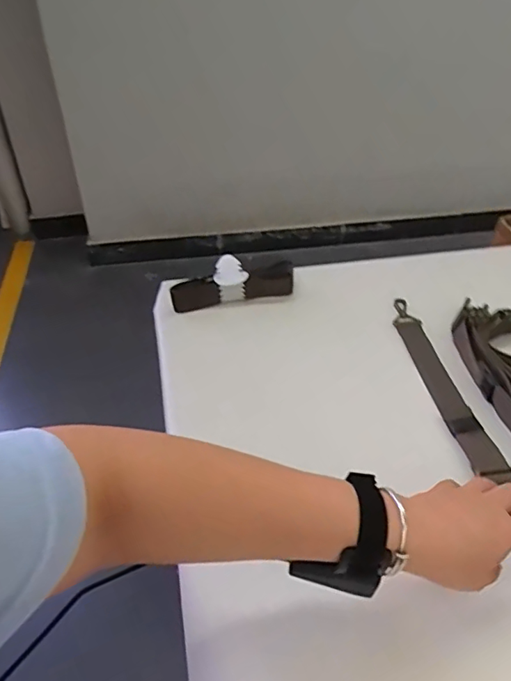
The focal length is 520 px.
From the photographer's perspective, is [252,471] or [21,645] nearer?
[252,471]

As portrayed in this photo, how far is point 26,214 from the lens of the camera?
2508 millimetres

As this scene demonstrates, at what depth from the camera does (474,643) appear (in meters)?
0.42

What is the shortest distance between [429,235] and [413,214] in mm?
139

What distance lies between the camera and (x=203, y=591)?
0.45 m

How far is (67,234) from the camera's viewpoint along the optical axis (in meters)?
2.55

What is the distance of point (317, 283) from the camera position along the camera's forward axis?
0.82m

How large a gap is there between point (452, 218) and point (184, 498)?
2626mm

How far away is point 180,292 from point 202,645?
1.528 ft

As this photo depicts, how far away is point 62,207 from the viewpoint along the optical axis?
91.33 inches

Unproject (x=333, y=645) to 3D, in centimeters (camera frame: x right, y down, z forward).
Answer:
(6.3, 24.3, 41.1)

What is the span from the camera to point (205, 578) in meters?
0.45

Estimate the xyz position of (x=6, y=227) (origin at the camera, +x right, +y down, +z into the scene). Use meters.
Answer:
(-1.247, -0.567, 2.581)

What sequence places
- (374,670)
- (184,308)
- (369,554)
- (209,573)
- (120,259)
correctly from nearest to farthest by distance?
(369,554)
(374,670)
(209,573)
(184,308)
(120,259)

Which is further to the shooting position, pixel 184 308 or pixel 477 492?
pixel 184 308

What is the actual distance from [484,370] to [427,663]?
348 millimetres

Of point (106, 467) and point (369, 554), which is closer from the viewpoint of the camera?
point (106, 467)

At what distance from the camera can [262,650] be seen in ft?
1.39

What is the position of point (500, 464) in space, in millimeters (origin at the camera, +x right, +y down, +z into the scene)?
(260, 132, 548)

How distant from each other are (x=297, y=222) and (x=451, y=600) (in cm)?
208.3

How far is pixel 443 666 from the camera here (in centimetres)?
40.6

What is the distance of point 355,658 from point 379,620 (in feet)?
0.11

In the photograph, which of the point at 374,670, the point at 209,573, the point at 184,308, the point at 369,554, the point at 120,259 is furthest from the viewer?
the point at 120,259
